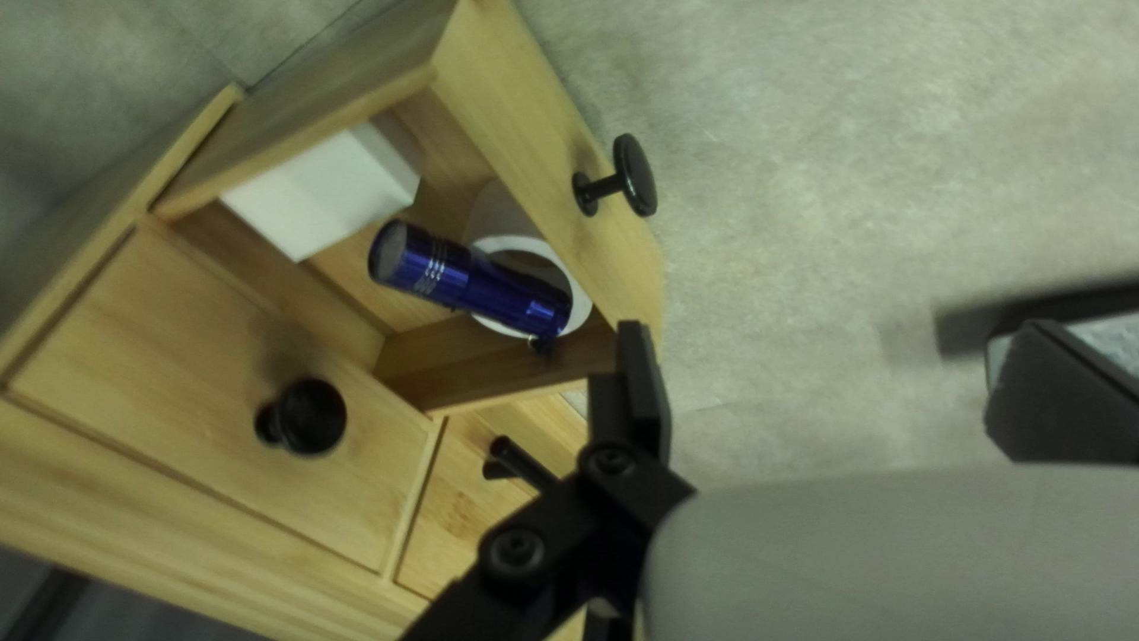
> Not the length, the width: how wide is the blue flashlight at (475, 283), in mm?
23
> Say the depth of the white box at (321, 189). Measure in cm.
23.5
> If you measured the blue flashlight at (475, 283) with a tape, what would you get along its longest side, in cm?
8.6
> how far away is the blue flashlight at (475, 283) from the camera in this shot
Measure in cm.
24.2
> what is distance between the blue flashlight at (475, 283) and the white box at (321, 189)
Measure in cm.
6.6
